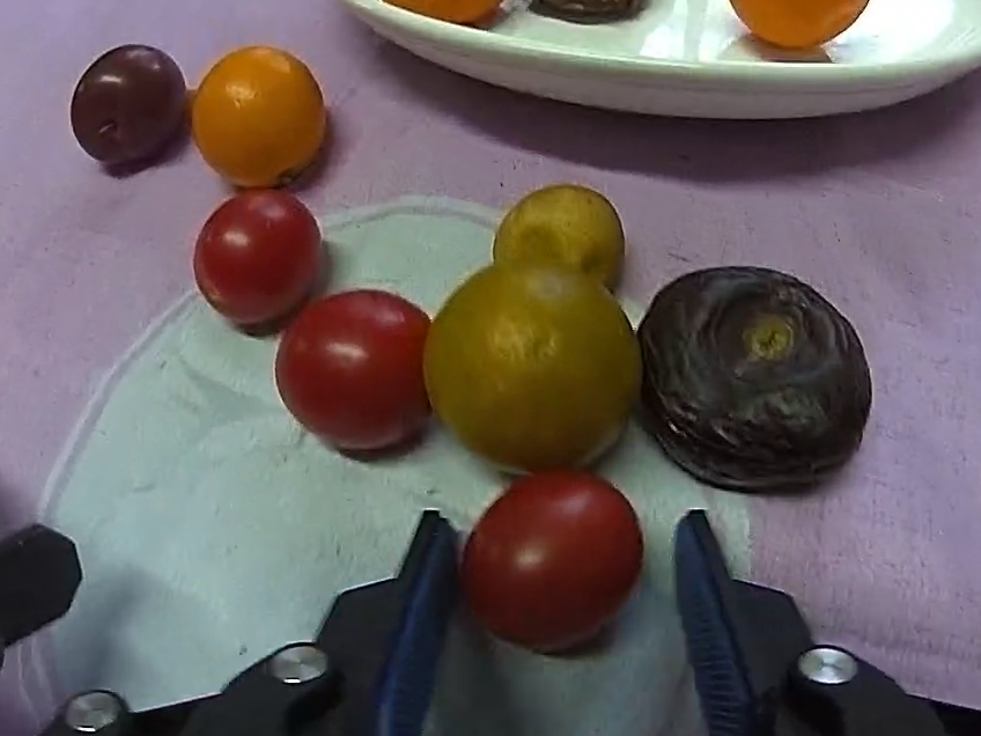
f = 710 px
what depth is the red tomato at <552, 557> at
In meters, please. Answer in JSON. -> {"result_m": 0.103}
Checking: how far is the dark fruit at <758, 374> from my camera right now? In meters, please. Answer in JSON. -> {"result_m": 0.122}
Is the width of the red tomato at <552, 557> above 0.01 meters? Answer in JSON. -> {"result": true}
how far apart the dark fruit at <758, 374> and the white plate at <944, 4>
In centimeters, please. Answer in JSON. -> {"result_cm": 18.8}
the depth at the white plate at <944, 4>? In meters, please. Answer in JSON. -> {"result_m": 0.210}
